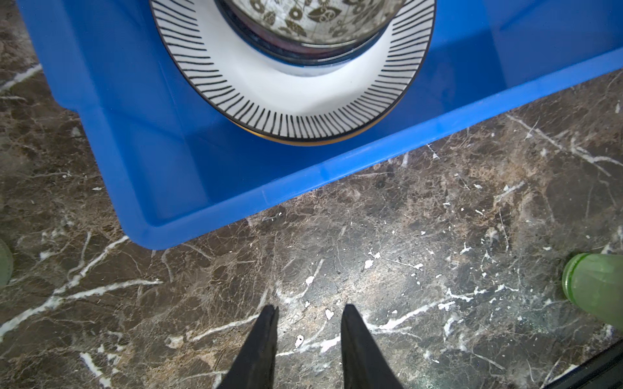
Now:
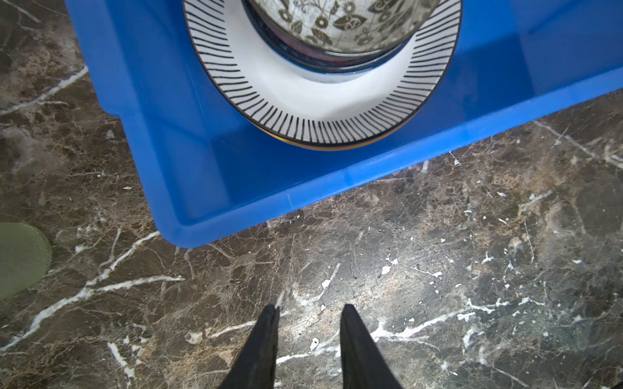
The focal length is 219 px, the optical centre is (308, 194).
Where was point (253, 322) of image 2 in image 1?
[236, 322]
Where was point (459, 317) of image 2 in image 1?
[440, 307]
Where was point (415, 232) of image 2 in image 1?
[397, 226]
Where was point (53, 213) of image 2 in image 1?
[13, 218]
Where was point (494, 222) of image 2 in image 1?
[471, 214]
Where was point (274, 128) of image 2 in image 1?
[250, 123]
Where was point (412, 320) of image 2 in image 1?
[395, 312]
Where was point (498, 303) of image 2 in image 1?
[476, 292]
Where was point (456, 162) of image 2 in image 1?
[434, 156]
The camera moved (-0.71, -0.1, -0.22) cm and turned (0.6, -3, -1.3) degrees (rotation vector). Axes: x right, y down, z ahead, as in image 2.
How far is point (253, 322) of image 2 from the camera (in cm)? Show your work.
Match in image 1: (236, 322)
Lens distortion: small, but non-square pixels can throw off triangulation
Depth ~ 22.0 cm
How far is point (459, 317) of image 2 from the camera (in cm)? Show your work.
Match in image 1: (440, 307)
Lens distortion: small, but non-square pixels can throw off triangulation
Depth ~ 23.4 cm
